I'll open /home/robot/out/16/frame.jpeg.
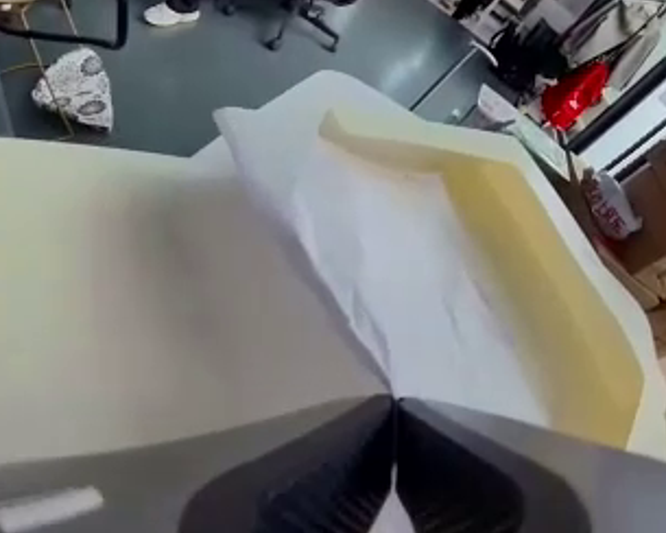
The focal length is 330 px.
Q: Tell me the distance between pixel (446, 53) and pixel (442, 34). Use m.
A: 0.52
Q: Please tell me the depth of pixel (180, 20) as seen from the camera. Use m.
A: 1.31
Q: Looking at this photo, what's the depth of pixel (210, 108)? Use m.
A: 1.21
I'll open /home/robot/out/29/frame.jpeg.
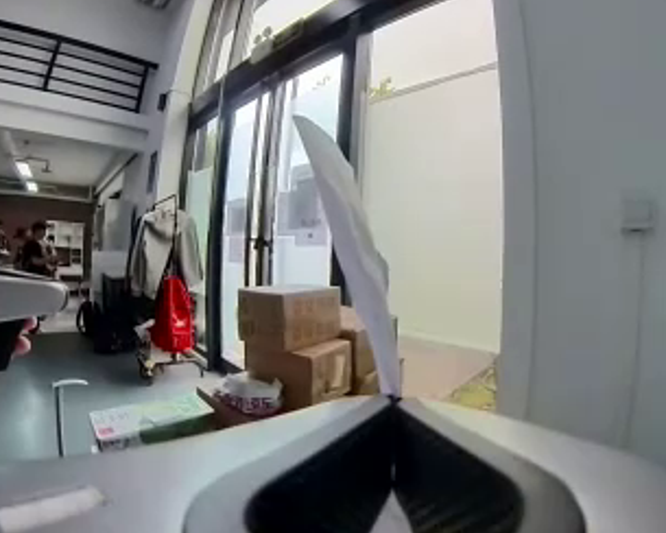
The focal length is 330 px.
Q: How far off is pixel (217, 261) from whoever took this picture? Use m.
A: 2.86
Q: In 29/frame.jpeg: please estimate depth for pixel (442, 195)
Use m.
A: 1.35
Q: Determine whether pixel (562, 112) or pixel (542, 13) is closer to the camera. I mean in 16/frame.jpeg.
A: pixel (562, 112)
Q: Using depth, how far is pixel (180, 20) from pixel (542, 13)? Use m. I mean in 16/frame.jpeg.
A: 4.02
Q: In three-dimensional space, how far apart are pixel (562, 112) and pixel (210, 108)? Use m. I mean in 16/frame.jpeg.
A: 2.29
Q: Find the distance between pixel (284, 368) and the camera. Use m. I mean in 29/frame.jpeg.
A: 0.97
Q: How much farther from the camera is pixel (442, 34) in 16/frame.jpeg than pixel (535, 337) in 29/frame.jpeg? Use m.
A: 1.92
